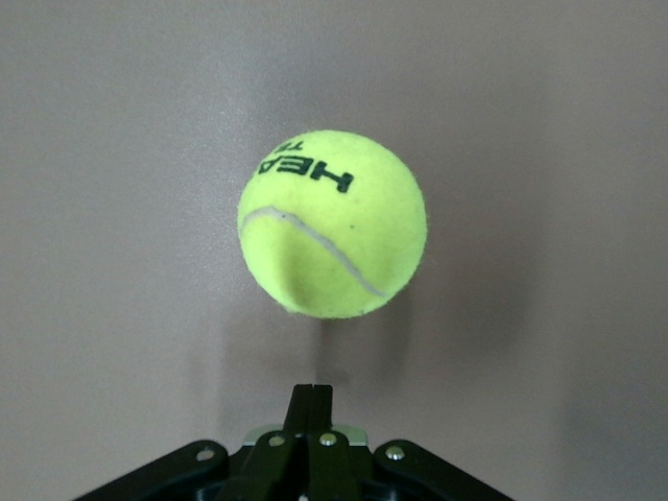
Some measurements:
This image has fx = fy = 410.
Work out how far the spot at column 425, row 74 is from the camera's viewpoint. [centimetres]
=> Estimated at 17 cm.
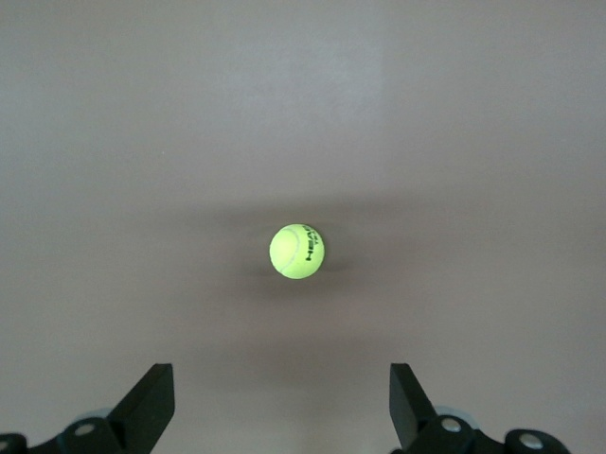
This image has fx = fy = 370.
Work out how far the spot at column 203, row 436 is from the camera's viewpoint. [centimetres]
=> Estimated at 55 cm.
